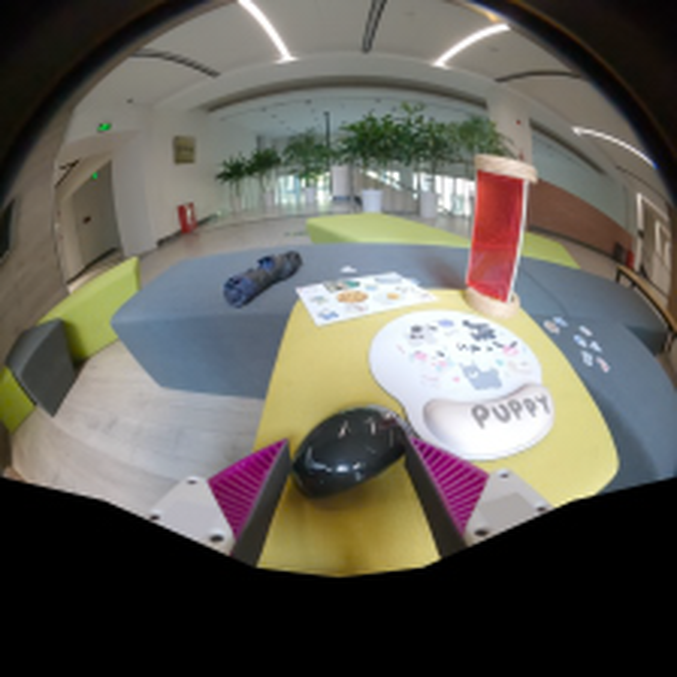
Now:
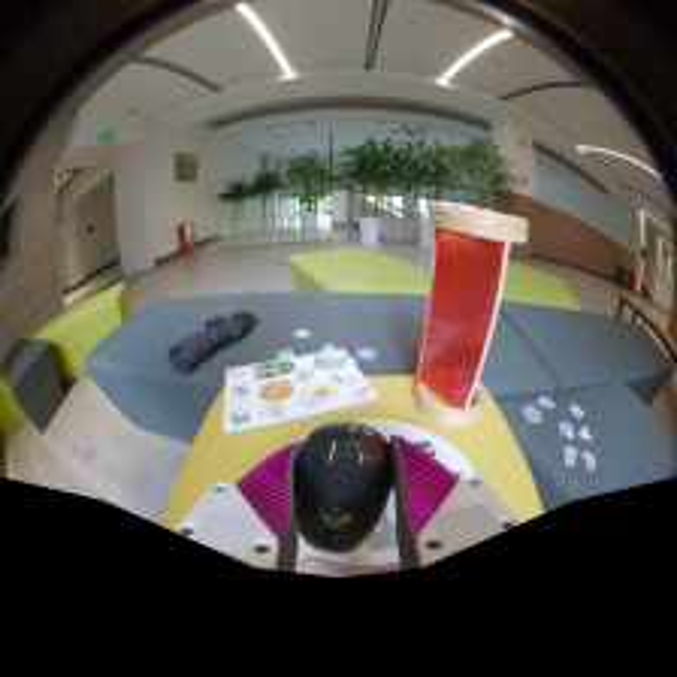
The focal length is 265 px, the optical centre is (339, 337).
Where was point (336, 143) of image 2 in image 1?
[334, 121]
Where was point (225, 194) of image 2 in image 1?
[222, 174]
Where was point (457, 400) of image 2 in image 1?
[501, 296]
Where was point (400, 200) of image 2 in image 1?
[399, 174]
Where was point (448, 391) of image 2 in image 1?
[493, 290]
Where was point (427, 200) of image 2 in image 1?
[425, 174]
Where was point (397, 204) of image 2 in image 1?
[396, 177]
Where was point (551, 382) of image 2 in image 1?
[560, 311]
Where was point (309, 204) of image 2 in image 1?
[308, 179]
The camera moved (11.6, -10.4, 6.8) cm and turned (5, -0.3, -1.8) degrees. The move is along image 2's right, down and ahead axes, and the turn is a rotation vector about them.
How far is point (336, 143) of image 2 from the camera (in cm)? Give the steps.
Same point in image 1: (334, 121)
Lens distortion: too large to triangulate
Depth ≈ 534.6 cm
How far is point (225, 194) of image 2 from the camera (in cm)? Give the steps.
Same point in image 1: (222, 174)
Lens distortion: too large to triangulate
Depth ≈ 527.8 cm
